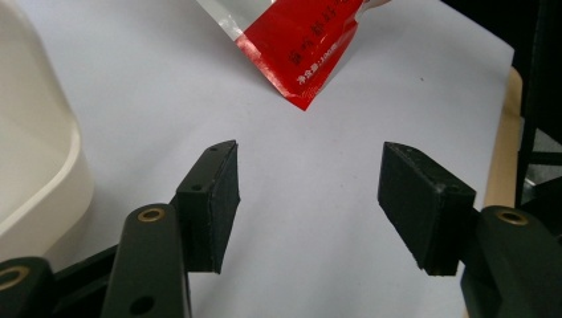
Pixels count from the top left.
> Distance of the spot at pixel <150, 121> from the lens? A rough figure will do.
17 cm
> Find which of the spot at pixel <150, 48> and the spot at pixel <44, 93> lies farther from the camera.
the spot at pixel <150, 48>
> The spot at pixel <305, 224> and the spot at pixel <80, 216>: distance? A rough figure will do.
12 cm
